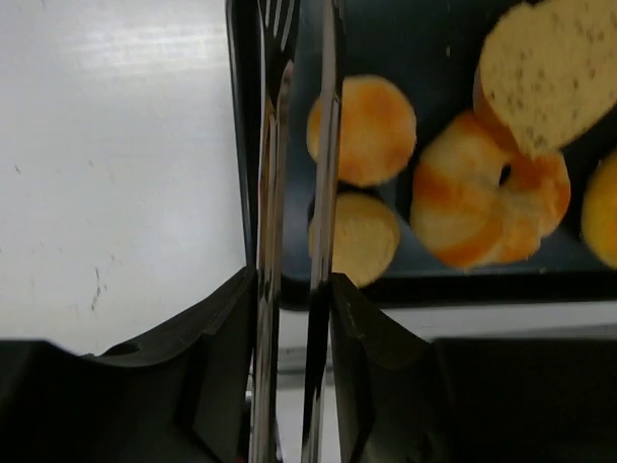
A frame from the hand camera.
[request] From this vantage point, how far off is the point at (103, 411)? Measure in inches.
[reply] Roughly 2.0 inches.
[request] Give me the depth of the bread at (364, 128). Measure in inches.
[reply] Roughly 9.1 inches.
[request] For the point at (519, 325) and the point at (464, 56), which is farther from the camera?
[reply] The point at (519, 325).
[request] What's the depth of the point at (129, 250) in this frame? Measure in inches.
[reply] Roughly 11.8 inches.
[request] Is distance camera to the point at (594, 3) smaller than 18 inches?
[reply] Yes.
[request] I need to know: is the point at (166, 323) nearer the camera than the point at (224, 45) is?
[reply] Yes.
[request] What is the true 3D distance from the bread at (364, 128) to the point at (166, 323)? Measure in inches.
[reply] Roughly 6.8 inches.
